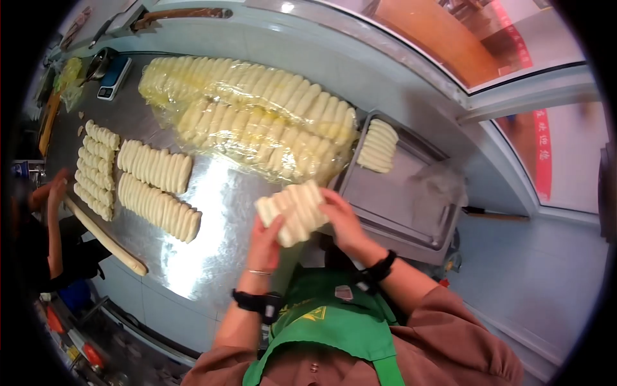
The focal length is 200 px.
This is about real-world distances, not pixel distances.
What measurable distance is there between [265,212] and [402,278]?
30.4 cm

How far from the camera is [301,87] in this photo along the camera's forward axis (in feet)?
1.544

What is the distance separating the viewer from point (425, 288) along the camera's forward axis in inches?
12.39

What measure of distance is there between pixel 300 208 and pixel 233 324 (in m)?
0.287

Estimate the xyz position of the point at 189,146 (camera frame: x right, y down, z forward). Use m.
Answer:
(-0.363, -0.138, 0.490)

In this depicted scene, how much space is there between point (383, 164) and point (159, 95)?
0.718m

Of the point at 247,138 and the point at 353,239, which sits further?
the point at 247,138

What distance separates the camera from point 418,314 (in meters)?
0.258

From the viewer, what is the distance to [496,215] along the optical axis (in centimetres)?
97.4

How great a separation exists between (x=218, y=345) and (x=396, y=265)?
39.3cm

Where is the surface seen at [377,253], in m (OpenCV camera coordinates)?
(0.127, 0.117, 0.364)

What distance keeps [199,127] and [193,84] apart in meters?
0.136

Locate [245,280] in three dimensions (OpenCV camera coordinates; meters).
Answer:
(-0.133, 0.171, 0.346)

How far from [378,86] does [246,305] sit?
574 millimetres

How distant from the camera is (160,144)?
1.523ft

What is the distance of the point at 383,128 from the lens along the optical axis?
554 millimetres

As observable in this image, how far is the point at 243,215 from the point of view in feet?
1.765

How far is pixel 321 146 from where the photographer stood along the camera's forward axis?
0.495 m

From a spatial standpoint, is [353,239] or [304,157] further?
[304,157]

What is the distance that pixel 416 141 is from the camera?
59.6 cm

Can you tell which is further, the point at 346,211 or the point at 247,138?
the point at 247,138
